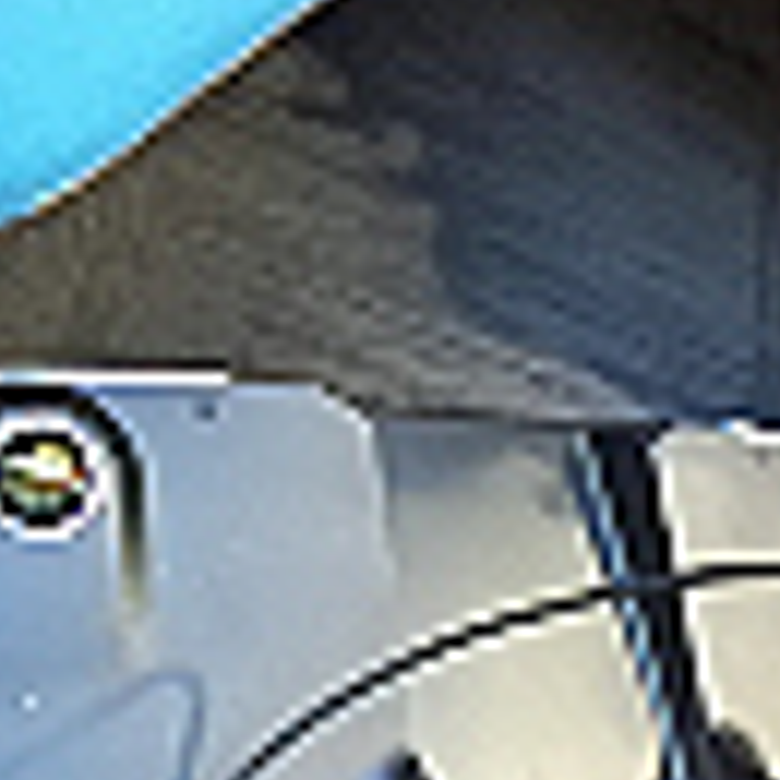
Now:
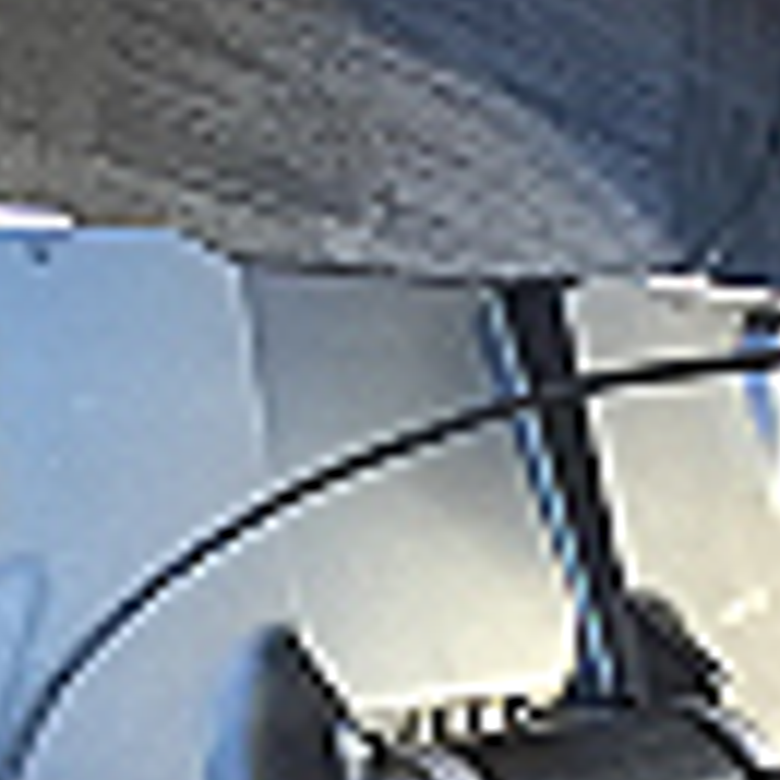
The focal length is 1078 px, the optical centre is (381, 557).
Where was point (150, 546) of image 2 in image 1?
[297, 684]
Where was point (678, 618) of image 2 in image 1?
[753, 749]
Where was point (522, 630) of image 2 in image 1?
[608, 753]
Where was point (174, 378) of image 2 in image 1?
[317, 524]
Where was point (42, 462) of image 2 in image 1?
[205, 600]
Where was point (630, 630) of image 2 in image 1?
[712, 762]
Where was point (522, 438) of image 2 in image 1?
[611, 574]
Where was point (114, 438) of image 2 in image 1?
[266, 578]
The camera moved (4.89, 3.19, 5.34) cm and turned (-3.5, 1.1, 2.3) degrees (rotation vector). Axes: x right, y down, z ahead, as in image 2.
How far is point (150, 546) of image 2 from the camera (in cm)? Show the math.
Match in image 1: (297, 684)
Lens distortion: small
With the camera's turn undone = (297, 684) rotated by (3.5, -1.1, -2.3) degrees = (280, 621)
Parallax in x = 280 - 150 = 130 px
Pixels from centre = 280 - 381 = -101 px
Depth = (focal length * move right - pixels from centre * move ahead) / parallax = (1078 * 4.89 - (-101) * 5.34) / 130 = (5271.42 - (-539.34)) / 130 = 5810.76 / 130 = 44.7 cm
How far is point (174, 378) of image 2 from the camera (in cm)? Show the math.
Match in image 1: (317, 524)
Lens distortion: small
With the camera's turn undone = (317, 524) rotated by (3.5, -1.1, -2.3) degrees = (293, 461)
Parallax in x = 293 - 174 = 119 px
Pixels from centre = 293 - 381 = -88 px
Depth = (focal length * move right - pixels from centre * move ahead) / parallax = (1078 * 4.89 - (-88) * 5.34) / 119 = (5271.42 - (-469.92)) / 119 = 5741.34 / 119 = 48.2 cm
